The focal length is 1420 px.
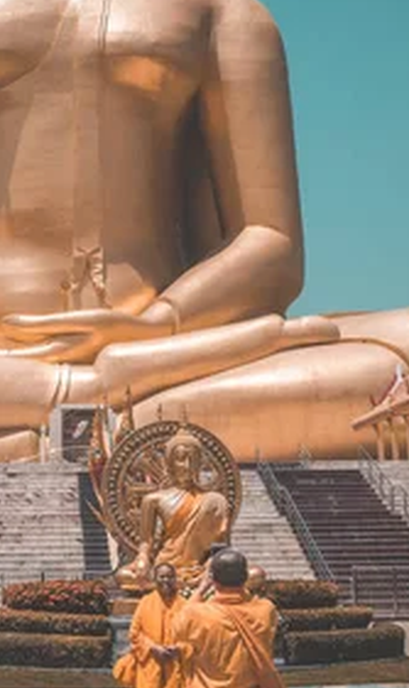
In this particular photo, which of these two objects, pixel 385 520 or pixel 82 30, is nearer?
pixel 385 520

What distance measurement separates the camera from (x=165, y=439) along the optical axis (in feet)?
43.8

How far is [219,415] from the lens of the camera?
21.5 metres

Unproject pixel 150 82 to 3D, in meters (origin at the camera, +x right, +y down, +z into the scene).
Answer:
(-0.93, -4.51, 24.27)

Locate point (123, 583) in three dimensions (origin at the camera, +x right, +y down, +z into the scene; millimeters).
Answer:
(-664, 1966, 11698)

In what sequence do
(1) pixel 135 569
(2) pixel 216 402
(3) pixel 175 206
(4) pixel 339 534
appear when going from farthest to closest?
(3) pixel 175 206, (2) pixel 216 402, (4) pixel 339 534, (1) pixel 135 569

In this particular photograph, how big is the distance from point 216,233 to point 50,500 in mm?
8812

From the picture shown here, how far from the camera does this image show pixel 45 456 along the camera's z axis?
69.9 ft

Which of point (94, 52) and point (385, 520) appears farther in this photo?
point (94, 52)

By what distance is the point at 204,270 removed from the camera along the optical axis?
23.4 meters

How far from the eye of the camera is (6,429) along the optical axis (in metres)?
21.9

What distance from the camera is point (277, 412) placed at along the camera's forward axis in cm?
2169

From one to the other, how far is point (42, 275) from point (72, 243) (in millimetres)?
736

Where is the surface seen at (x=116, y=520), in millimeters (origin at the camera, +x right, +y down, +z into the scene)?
(-816, 1628, 13167)

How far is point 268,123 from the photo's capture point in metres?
24.6

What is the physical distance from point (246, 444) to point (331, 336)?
2491 mm

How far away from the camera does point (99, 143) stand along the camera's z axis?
24101mm

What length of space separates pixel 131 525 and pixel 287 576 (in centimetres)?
380

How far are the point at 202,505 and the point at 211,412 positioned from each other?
12944 millimetres

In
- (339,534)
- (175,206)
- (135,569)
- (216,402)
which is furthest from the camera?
(175,206)

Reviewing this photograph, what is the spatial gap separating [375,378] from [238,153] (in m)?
5.02

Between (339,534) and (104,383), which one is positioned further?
(104,383)

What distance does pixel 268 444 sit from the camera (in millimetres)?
21812
